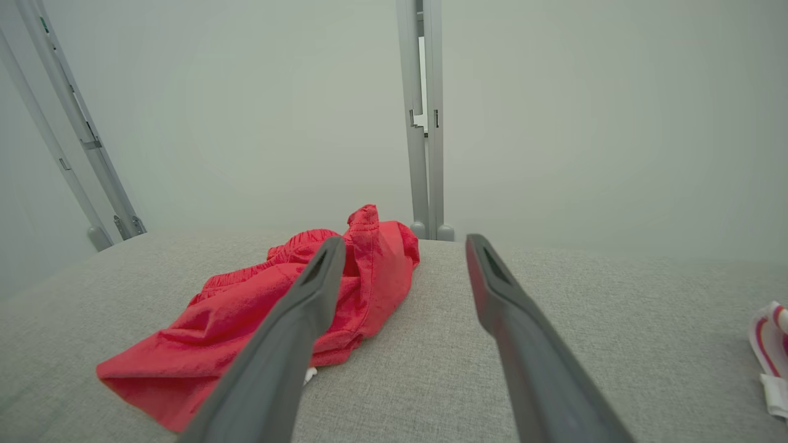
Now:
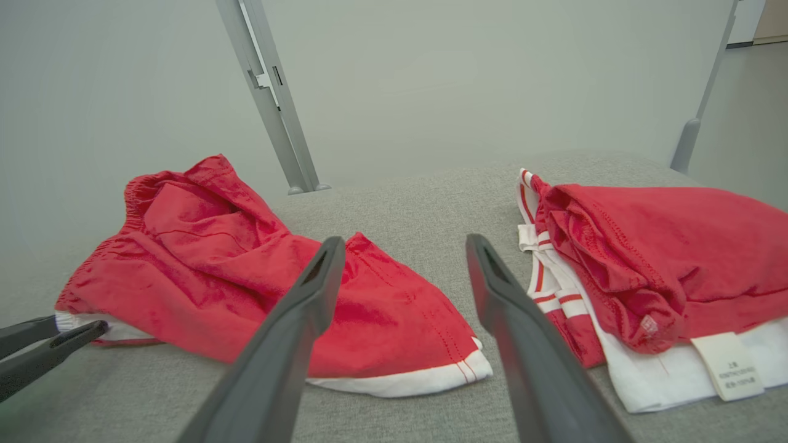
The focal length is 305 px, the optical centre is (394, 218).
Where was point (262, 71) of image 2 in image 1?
[421, 112]
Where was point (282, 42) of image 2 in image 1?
[450, 89]
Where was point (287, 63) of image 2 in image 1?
[448, 108]
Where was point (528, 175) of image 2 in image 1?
[783, 311]
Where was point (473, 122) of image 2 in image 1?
[636, 198]
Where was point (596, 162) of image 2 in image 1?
out of view
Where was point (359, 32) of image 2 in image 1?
[530, 89]
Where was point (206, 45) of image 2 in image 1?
[379, 82]
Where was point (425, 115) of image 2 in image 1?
[579, 181]
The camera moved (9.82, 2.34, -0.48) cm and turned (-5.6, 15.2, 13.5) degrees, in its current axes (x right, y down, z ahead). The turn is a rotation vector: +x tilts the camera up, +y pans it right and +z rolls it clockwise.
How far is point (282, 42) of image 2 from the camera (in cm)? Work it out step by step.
Match in image 1: (450, 89)
Lens distortion: small
Corrected for the turn = (450, 89) rotated by (5.6, -15.2, -13.5) degrees = (333, 52)
Shift in x = 333 - 282 = 51 px
Pixels from centre = 333 - 394 = -61 px
Depth = (focal length × move right - pixels from centre × move ahead) / shift = (305 × 9.82 - (-61) × (-0.48)) / 51 = (2995.1 - 29.28) / 51 = 2965.82 / 51 = 58.2 cm
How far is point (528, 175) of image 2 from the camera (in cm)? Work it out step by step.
Match in image 1: (783, 311)
Lens distortion: too large to triangulate
Estimated depth ≈ 26.3 cm
